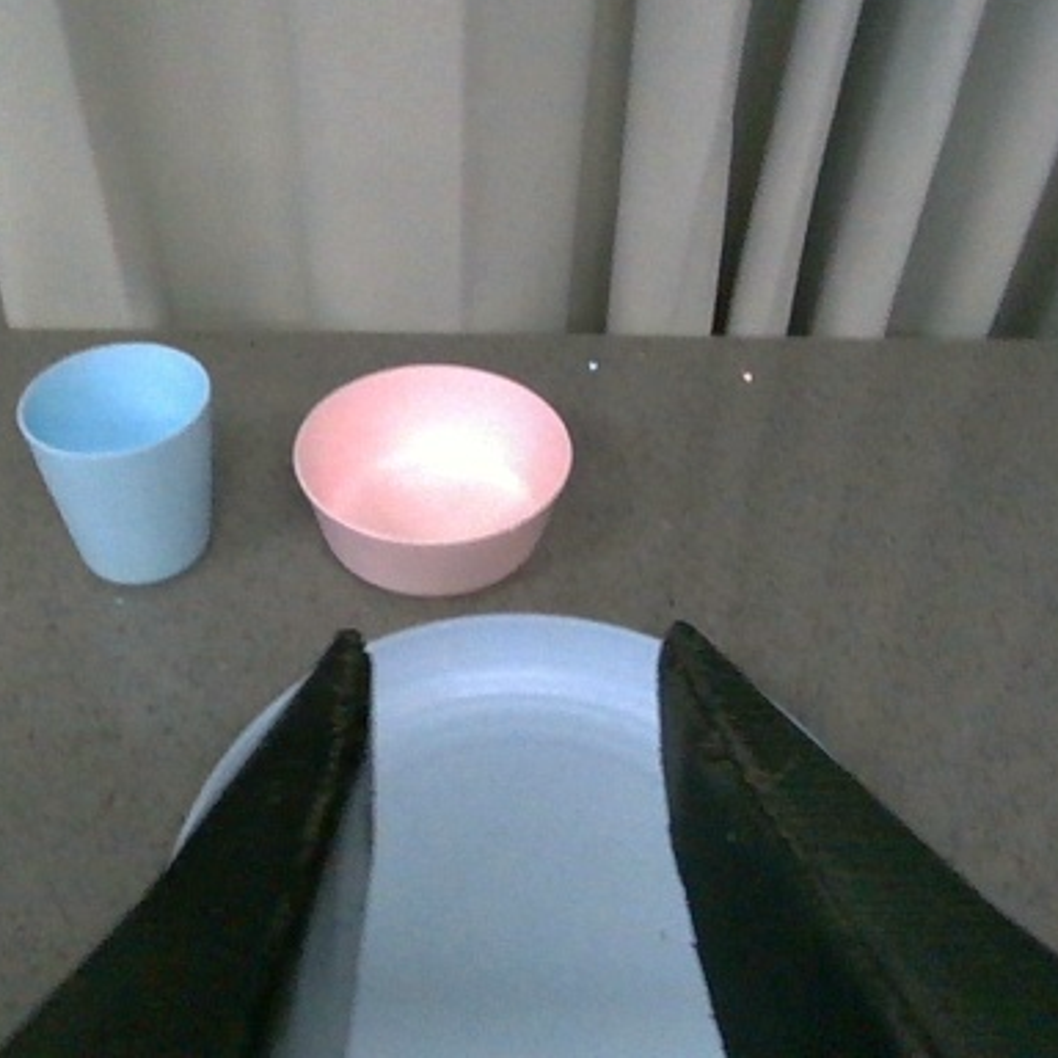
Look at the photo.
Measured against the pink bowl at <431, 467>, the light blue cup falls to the left in the image.
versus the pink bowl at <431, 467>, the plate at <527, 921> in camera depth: closer
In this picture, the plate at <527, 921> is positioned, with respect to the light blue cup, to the right.
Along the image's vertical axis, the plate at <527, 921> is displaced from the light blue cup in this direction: down.
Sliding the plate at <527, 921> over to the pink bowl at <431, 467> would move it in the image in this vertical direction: up.
